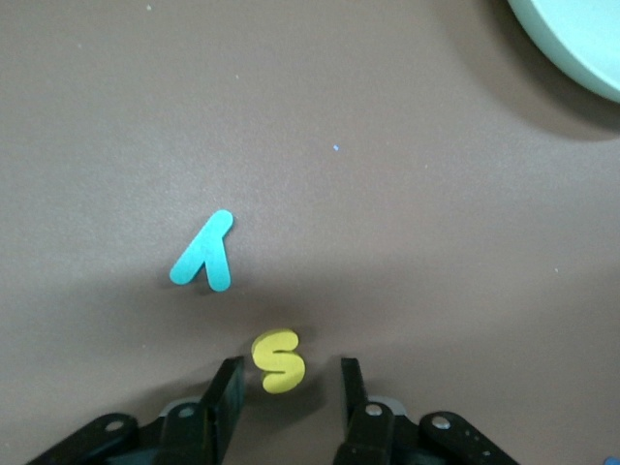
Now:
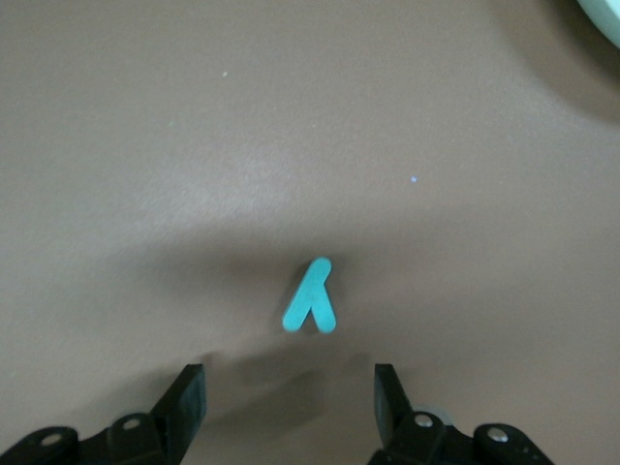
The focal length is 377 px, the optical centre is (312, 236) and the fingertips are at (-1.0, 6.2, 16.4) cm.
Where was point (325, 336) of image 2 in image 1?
[217, 296]
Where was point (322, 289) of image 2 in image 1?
[219, 243]
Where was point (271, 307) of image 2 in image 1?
[160, 257]
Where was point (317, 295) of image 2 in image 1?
[212, 250]
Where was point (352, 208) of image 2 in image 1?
[266, 166]
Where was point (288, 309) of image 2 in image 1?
[178, 260]
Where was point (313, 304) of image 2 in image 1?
[207, 258]
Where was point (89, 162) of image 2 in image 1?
out of view
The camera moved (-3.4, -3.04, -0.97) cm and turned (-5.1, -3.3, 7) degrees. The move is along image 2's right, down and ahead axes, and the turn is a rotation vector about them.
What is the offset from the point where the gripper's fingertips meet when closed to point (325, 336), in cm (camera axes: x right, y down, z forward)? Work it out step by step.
Same point in image 1: (217, 296)
Lens distortion: small
Without the rotation = (217, 296) rotated by (5.1, 3.3, -7) degrees = (246, 271)
Disparity in x = 246 − 325 = -79 px
Pixels from centre = 246 − 312 = -66 px
Depth = (focal length × move right − pixels from centre × move ahead) / disparity = (377 × (-3.4) − (-66) × (-0.97)) / (-79) = (-1281.8 − 64.02) / (-79) = -1345.82 / (-79) = 17.0 cm
Right of the camera = (x − centre x) × depth / focal length = (325 − 312) × 17.0 / 377 = 0.6 cm
Down from the camera = (y − centre y) × depth / focal length = (336 − 236) × 17.0 / 377 = 4.5 cm
Offset = (right, down, depth) − fingertips = (0.6, 4.5, 17.0) − (-1.0, 6.2, 16.4) = (1.6, -1.7, 0.6) cm
Would the fingertips close on that exact spot? maybe
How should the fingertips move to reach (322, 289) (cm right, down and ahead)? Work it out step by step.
Same point in image 1: (219, 243)
Lens distortion: small
Without the rotation = (219, 243) rotated by (5.1, 3.3, -7) degrees = (241, 219)
Disparity in x = 241 − 322 = -81 px
Pixels from centre = 241 − 312 = -71 px
Depth = (focal length × move right − pixels from centre × move ahead) / disparity = (377 × (-3.4) − (-71) × (-0.97)) / (-81) = (-1281.8 − 68.87) / (-81) = -1350.67 / (-81) = 16.7 cm
Right of the camera = (x − centre x) × depth / focal length = (322 − 312) × 16.7 / 377 = 0.4 cm
Down from the camera = (y − centre y) × depth / focal length = (289 − 236) × 16.7 / 377 = 2.3 cm
Offset = (right, down, depth) − fingertips = (0.4, 2.3, 16.7) − (-1.0, 6.2, 16.4) = (1.4, -3.9, 0.3) cm
Would the fingertips close on that exact spot? no
